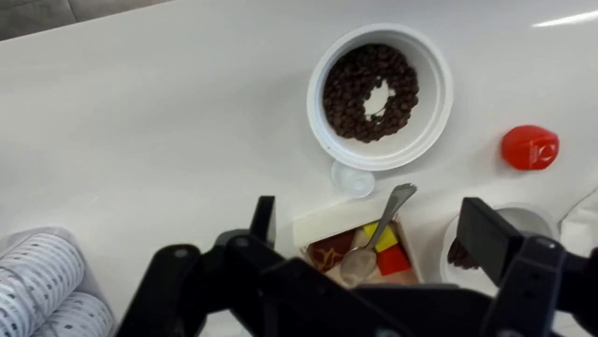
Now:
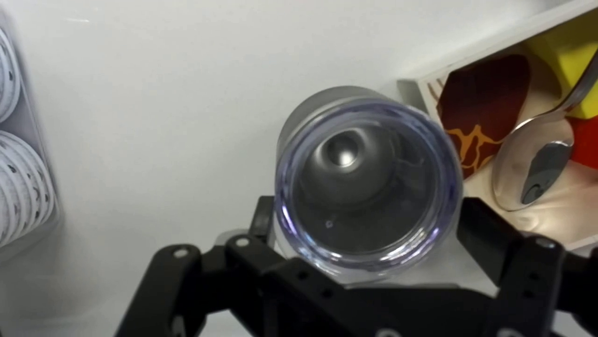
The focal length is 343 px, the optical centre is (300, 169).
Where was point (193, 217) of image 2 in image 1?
hidden
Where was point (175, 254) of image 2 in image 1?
on the gripper
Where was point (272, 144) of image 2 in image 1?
hidden
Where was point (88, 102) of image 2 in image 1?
[124, 268]
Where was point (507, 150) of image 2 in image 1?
[347, 258]
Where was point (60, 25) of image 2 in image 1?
[102, 235]
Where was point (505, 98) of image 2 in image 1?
[343, 236]
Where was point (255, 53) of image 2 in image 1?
[214, 231]
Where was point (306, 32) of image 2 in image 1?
[239, 218]
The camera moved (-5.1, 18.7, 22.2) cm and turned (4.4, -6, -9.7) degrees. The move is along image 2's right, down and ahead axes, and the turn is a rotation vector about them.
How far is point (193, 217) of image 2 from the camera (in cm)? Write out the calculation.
Same point in image 1: hidden, so can't triangulate
Depth by eye ~ 28.9 cm
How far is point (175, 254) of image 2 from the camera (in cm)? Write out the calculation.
Same point in image 1: it moves with the camera, so can't triangulate
Depth by eye ~ 10.6 cm
